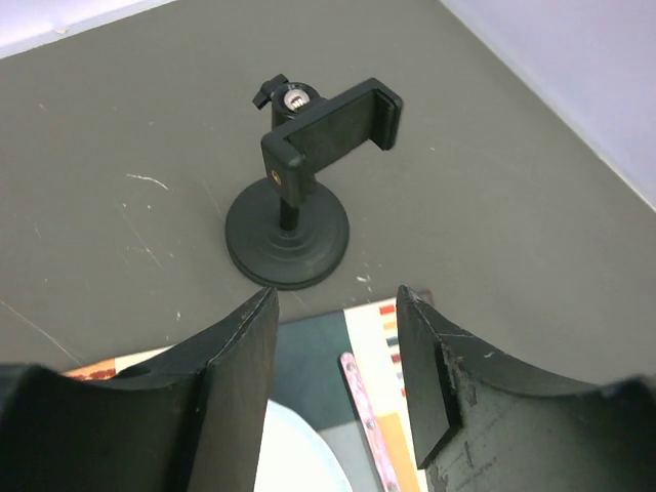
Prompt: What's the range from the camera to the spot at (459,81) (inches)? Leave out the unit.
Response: 18.8

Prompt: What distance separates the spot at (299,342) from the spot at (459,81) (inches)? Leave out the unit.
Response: 14.2

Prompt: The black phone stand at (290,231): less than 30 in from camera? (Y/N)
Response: Y.

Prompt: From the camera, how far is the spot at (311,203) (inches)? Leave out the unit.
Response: 14.5

